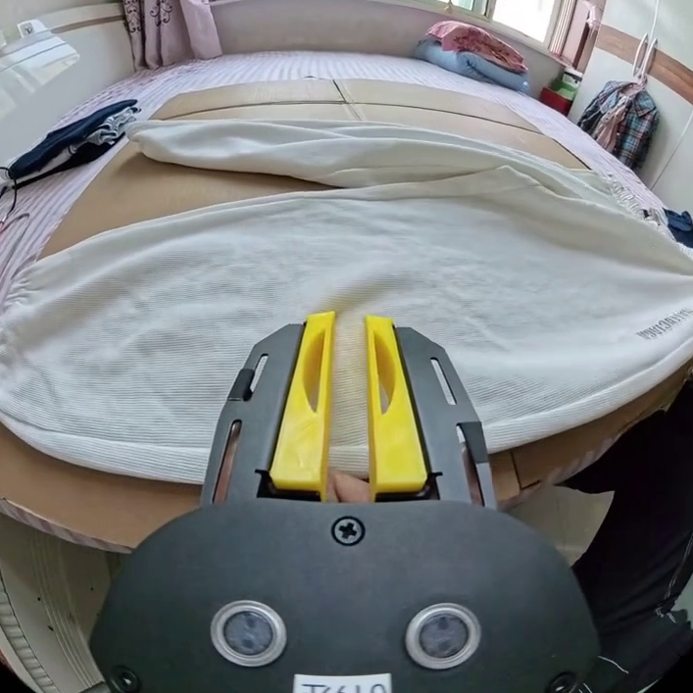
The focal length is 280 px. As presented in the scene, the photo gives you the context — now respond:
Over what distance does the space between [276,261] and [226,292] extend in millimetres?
50

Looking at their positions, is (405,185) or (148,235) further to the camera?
(405,185)

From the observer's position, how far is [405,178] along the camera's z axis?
0.942 ft

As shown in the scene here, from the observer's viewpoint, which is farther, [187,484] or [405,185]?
[405,185]

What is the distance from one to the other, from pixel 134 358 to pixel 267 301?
11.4 cm

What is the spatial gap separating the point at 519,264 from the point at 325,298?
214 millimetres

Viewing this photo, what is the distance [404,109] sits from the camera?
48.5 cm

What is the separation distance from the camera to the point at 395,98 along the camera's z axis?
1.710 feet

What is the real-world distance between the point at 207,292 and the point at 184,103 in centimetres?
71.0

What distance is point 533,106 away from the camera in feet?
2.95

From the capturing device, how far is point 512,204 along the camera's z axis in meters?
0.30

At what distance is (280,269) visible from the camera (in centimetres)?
21.9

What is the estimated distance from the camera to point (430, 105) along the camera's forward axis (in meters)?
0.53

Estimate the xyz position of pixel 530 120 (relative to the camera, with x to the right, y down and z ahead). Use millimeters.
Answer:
(761, -881, 719)

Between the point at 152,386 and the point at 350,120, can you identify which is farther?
the point at 350,120

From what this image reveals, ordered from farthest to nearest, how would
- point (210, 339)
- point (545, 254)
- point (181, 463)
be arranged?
point (545, 254) > point (210, 339) > point (181, 463)

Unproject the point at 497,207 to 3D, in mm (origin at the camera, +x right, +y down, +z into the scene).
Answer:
(198, -175, 297)

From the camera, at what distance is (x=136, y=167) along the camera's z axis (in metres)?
0.30

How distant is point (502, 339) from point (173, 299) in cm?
27.6

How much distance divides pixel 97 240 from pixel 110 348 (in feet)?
0.50

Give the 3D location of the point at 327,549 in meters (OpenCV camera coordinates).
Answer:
(-0.003, 0.040, 0.047)

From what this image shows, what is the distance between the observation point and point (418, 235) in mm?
253

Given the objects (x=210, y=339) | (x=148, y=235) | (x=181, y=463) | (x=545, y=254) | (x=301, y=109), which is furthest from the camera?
(x=301, y=109)
